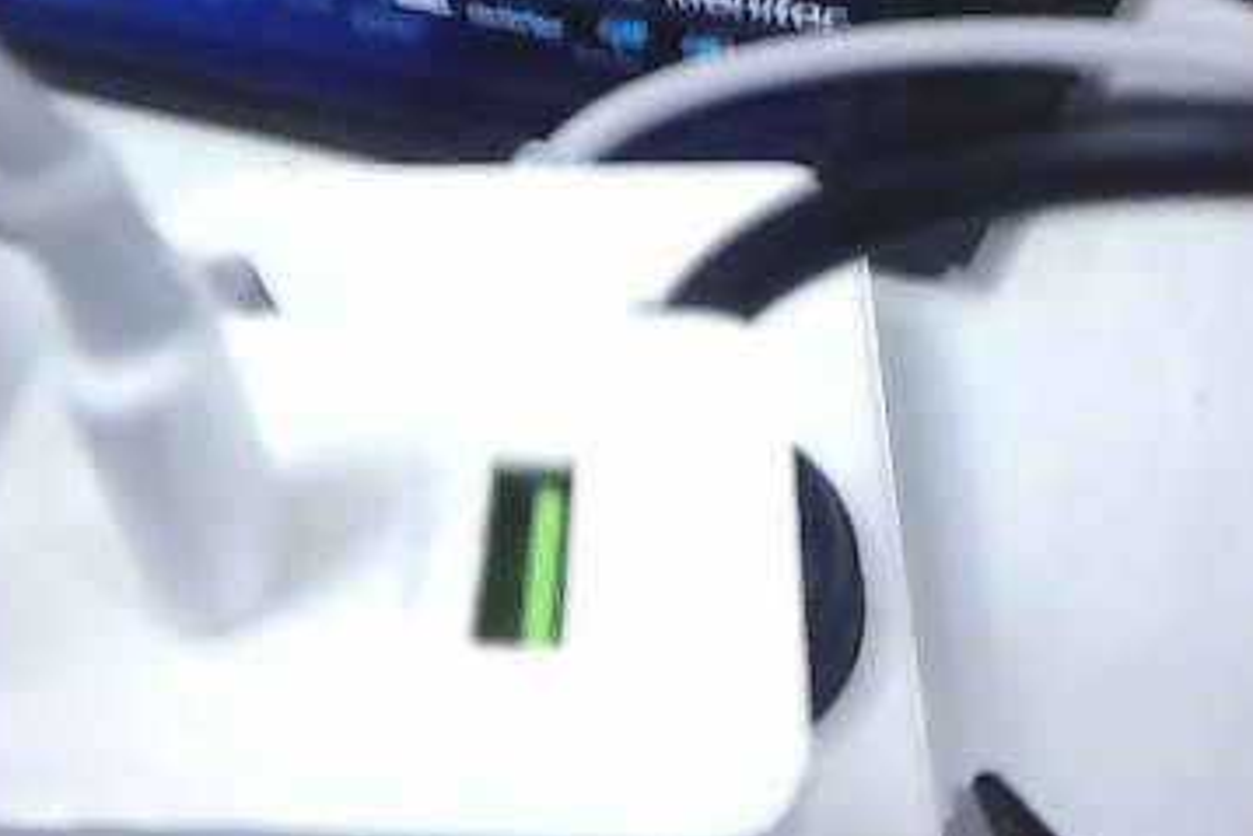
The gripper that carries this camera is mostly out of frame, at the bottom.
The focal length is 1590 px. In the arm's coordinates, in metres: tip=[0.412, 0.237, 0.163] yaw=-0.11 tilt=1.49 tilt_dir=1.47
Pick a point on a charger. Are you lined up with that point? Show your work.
Charger: at (393, 627)
Going straight down, the gripper lands at: (386, 802)
Offset right in the image ≈ 0.005 m
Offset up in the image ≈ -0.007 m, ignoring height (the point only appears above the landing spot because of the viewpoint)
Image right, in the arm's axes = (cos(yaw), sin(yaw)) = (cos(-0.11), sin(-0.11)) = (0.994, -0.110)
Image up, in the arm's axes = (-sin(yaw), cos(yaw)) = (0.110, 0.994)
Move = offset right · image right + offset up · image up = 0.005 · (0.994, -0.110) + (-0.007) · (0.110, 0.994) = (0.004, -0.008) m
Goal = tip + move = (0.412, 0.237) + (0.004, -0.008) = (0.416, 0.229) m
Distance to move = √(0.004² + (-0.008)²) = 0.009 m
Lined up (within 0.02 m)? 0.009 < 0.02, so yes
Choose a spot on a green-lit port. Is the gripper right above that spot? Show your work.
Green-lit port: at (523, 554)
Going straight down, the gripper lands at: (386, 802)
Offset right in the image ≈ 0.010 m
Offset up in the image ≈ -0.003 m
Image right, in the arm's axes = (cos(yaw), sin(yaw)) = (cos(-0.11), sin(-0.11)) = (0.994, -0.110)
Image up, in the arm's axes = (-sin(yaw), cos(yaw)) = (0.110, 0.994)
Move = offset right · image right + offset up · image up = 0.010 · (0.994, -0.110) + (-0.003) · (0.110, 0.994) = (0.010, -0.004) m
Goal = tip + move = (0.412, 0.237) + (0.010, -0.004) = (0.422, 0.233) m
Distance to move = √(0.010² + (-0.004)²) = 0.011 m
Lined up (within 0.02 m)? 0.011 < 0.02, so yes
